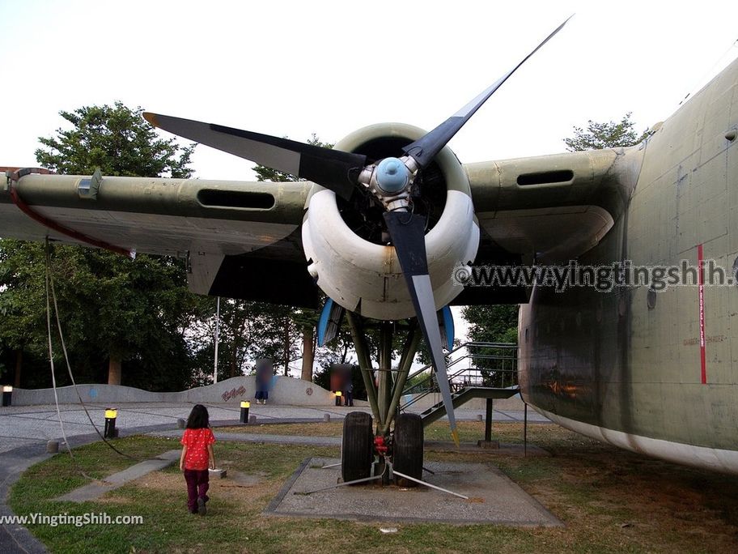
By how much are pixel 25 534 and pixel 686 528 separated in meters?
6.50

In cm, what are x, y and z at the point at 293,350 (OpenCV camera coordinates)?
(-440, 426, 3582)

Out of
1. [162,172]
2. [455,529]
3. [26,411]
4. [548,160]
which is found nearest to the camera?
[455,529]

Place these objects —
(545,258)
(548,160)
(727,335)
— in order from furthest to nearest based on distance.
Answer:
(545,258), (548,160), (727,335)

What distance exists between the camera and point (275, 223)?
8.15m

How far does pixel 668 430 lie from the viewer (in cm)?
585

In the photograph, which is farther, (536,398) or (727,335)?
(536,398)

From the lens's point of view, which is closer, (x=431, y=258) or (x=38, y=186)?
(x=431, y=258)

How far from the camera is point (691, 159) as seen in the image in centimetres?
586

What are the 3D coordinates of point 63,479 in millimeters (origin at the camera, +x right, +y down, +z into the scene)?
(-3925, 2606, 7972)

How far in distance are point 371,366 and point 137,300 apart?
2005 centimetres

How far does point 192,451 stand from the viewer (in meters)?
6.53

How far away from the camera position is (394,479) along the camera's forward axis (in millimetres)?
8174

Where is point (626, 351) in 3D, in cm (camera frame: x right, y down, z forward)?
(291, 84, 687)

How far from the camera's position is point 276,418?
19.3 metres

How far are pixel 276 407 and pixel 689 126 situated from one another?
2136 cm

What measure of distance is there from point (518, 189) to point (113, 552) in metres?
5.73

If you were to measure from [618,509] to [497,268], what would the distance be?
14.3 feet

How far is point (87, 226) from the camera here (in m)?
9.44

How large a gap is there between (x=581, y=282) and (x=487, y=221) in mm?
1638

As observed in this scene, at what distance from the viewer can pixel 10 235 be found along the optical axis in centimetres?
1060

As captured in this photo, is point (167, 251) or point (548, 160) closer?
point (548, 160)

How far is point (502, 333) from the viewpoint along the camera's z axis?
3500cm
